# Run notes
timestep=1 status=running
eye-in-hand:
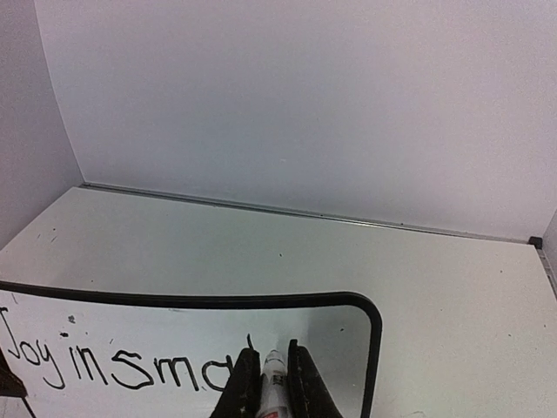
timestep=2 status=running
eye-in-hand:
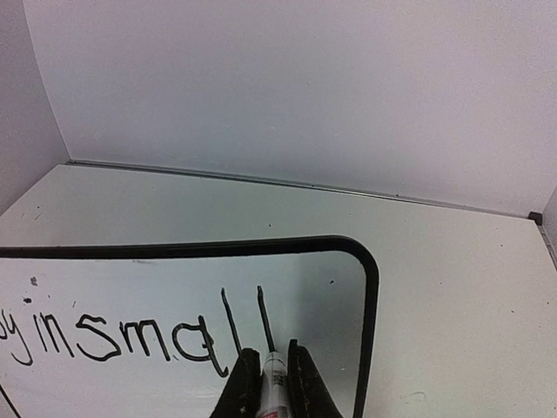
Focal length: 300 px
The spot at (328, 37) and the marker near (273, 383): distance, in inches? 17.1
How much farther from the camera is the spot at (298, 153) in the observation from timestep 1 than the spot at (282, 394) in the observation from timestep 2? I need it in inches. 17.2
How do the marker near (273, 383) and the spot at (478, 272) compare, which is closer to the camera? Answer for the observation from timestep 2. marker near (273, 383)
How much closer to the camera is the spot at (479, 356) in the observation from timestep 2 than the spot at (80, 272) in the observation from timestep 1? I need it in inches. 8.0
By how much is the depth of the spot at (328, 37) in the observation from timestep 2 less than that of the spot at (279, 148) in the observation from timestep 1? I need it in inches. 5.4
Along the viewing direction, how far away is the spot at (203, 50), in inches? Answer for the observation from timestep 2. 17.5
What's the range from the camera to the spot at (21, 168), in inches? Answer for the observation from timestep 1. 22.1
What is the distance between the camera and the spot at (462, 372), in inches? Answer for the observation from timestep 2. 9.5
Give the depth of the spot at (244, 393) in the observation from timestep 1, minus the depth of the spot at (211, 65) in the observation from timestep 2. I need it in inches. -15.4
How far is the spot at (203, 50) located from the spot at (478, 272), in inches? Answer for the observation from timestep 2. 21.3
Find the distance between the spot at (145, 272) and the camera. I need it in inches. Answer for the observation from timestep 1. 17.7
